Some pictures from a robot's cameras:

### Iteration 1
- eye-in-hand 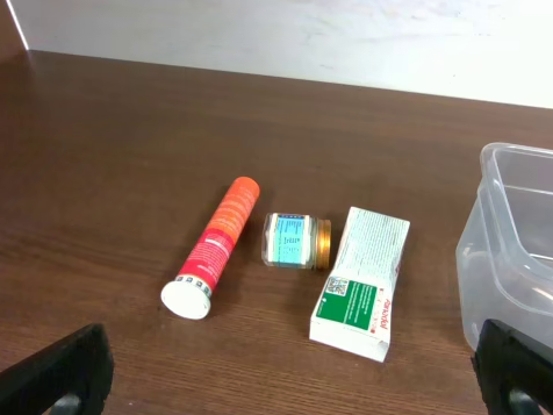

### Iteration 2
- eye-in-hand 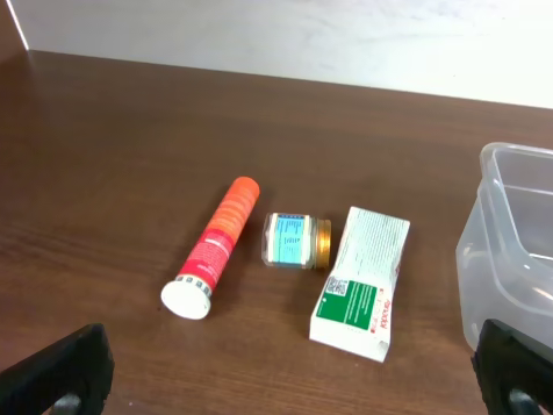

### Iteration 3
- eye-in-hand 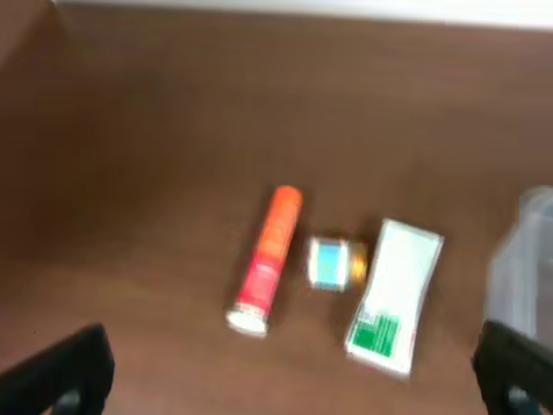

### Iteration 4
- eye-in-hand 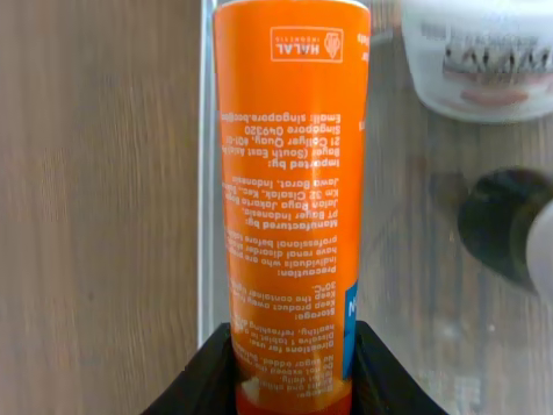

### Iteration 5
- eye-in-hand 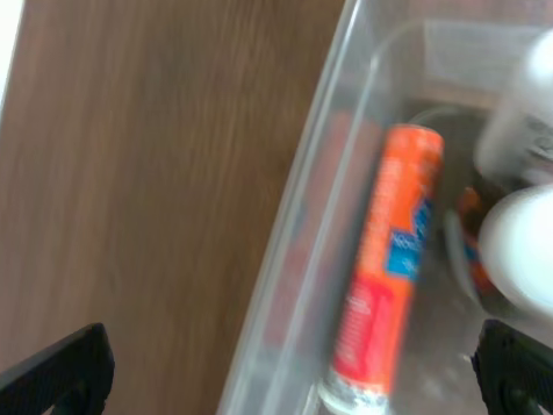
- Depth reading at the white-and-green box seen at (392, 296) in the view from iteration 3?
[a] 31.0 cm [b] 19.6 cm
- [a]
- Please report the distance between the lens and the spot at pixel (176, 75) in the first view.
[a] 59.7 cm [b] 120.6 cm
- [a]
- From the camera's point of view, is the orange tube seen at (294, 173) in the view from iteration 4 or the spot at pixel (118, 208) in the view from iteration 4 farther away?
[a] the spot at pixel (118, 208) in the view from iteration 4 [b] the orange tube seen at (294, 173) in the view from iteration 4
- [a]
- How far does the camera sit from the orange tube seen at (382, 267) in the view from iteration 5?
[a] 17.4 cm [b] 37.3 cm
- [a]
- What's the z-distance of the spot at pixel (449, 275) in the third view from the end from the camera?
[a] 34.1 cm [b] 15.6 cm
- [a]
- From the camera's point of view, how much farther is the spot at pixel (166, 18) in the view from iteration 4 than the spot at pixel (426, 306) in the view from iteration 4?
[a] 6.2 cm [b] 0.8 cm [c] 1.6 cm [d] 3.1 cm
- [a]
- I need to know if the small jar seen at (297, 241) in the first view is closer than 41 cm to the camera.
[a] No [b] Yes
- [b]
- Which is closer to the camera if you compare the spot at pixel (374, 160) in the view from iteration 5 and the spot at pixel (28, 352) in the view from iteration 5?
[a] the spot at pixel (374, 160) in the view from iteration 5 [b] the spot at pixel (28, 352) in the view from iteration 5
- [a]
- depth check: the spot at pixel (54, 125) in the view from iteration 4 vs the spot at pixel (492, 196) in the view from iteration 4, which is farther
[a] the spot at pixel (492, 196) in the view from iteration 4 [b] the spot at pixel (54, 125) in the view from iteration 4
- [b]
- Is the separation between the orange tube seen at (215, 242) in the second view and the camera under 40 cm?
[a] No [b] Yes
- [b]
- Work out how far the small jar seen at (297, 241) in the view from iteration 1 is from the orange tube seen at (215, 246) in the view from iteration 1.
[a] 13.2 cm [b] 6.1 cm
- [b]
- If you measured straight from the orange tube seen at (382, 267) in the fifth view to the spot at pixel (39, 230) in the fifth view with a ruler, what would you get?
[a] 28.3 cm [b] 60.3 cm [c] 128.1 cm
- [a]
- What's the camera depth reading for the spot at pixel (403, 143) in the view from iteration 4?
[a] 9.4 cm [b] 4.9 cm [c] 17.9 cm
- [c]
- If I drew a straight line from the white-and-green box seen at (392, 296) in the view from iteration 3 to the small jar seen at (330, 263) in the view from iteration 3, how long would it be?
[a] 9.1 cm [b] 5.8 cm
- [b]
